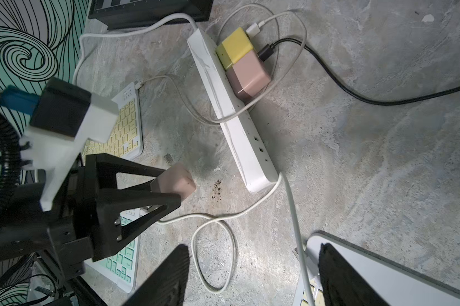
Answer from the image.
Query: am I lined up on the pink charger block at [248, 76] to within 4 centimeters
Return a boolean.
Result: false
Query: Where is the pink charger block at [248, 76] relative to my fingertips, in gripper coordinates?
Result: left 0.4 centimeters, then up 5.9 centimeters, then forward 17.7 centimeters
